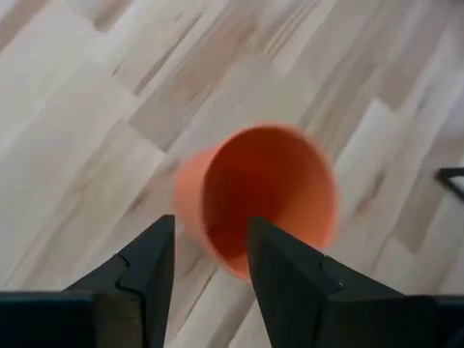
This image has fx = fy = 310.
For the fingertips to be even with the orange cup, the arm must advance 0.110 m.
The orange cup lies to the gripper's right.
